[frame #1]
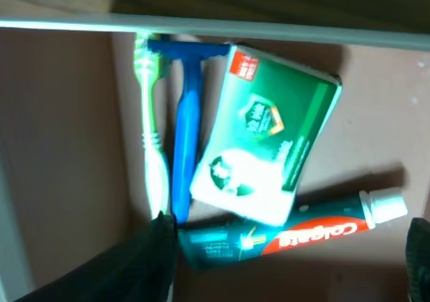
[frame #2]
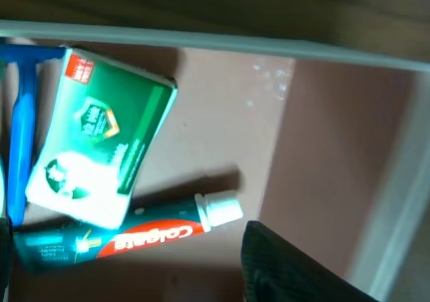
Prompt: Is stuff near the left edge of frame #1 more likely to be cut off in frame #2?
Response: yes

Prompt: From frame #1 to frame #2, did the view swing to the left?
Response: no

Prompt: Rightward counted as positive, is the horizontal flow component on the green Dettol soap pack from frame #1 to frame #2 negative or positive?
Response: negative

